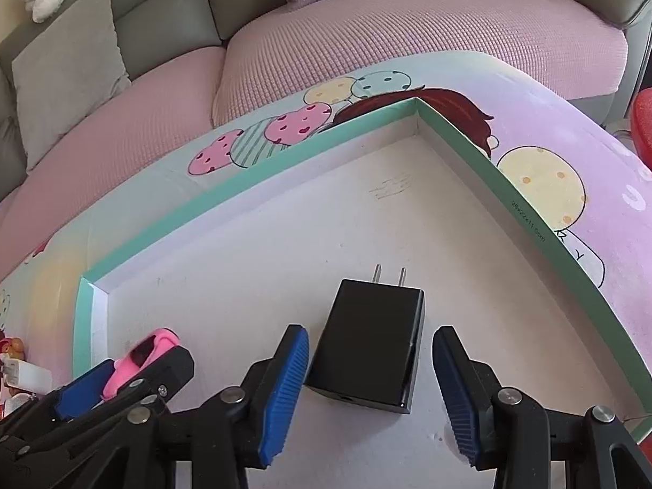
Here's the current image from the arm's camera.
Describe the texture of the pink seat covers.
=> Ribbed, with raised lines
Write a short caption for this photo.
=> A robotic gripper reaches for a black plug-in adapter in a shallow white tray.
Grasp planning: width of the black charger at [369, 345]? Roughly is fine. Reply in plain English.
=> About 0.04 m, judging by the image.
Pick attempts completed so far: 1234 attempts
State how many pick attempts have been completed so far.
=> 1234 pick attempts have been completed so far.
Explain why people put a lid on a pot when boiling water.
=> A lid traps heat and steam, so the water boils faster and uses less energy.
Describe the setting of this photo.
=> It is an indoor seating area, with a sofa beside a table covered in a pastel cartoon print.
